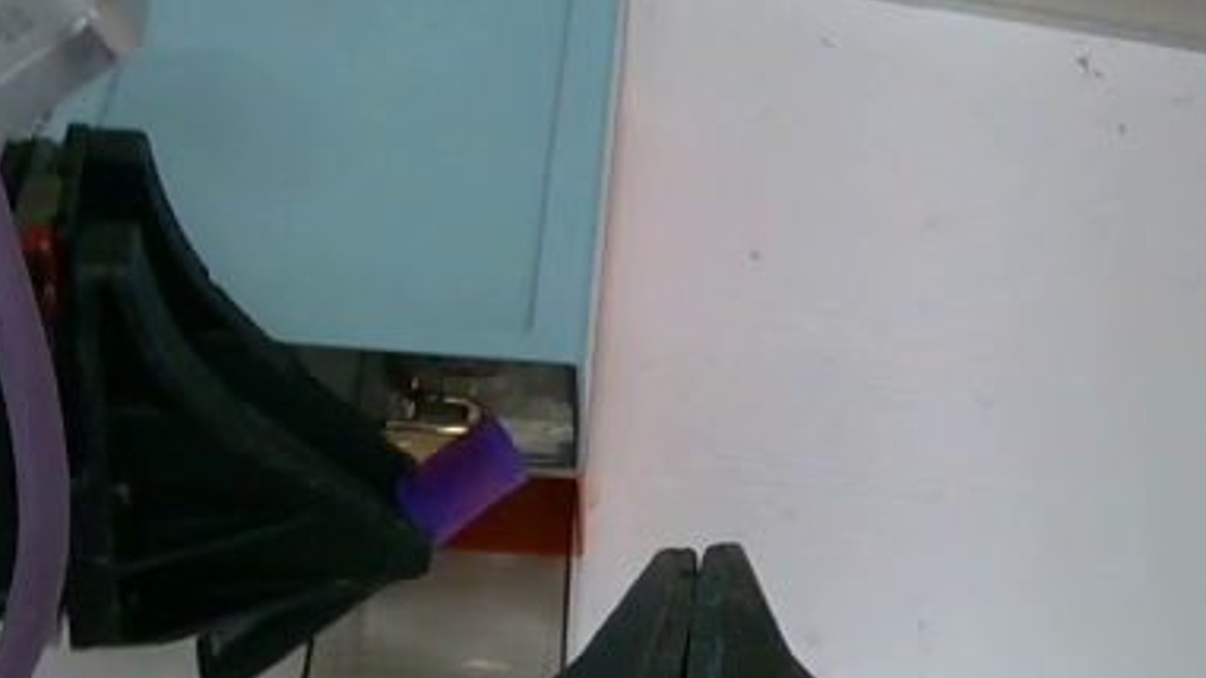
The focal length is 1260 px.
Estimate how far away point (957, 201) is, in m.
0.574
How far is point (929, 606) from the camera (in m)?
0.477
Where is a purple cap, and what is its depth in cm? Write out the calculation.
Position in the image: (454, 486)
Edges: (409, 522), (510, 441)
Size in the image = √((510 − 409)² + (522 − 441)²) = 129 px
Physical size ≈ 3.4 cm
Distance from the camera = focal length × physical size ÷ size in the image = 1260 × 3.4 ÷ 129 = 33.2 cm
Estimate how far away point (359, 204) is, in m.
0.362
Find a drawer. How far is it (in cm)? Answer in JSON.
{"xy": [406, 673], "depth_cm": 44.2}
